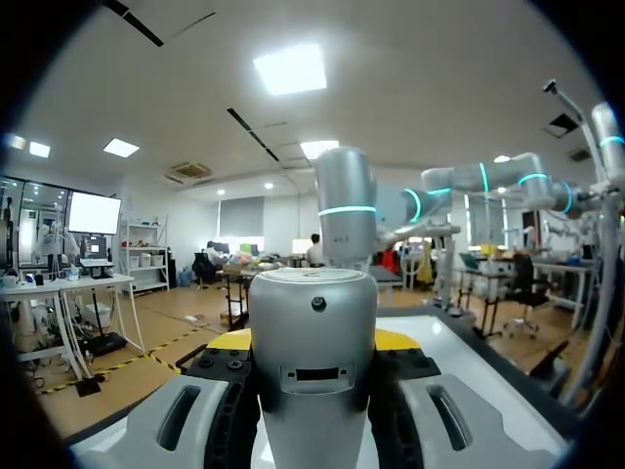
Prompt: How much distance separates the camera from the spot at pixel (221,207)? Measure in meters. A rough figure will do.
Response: 5.41 meters

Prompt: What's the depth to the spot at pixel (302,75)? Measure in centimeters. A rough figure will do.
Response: 146 centimeters

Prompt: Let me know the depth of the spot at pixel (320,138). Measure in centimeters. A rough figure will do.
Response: 289 centimeters

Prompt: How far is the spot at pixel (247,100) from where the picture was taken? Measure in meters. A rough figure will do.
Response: 1.84 meters

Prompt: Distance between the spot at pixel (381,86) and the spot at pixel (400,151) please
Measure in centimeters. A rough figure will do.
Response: 172 centimeters

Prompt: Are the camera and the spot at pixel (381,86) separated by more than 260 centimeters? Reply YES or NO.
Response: NO

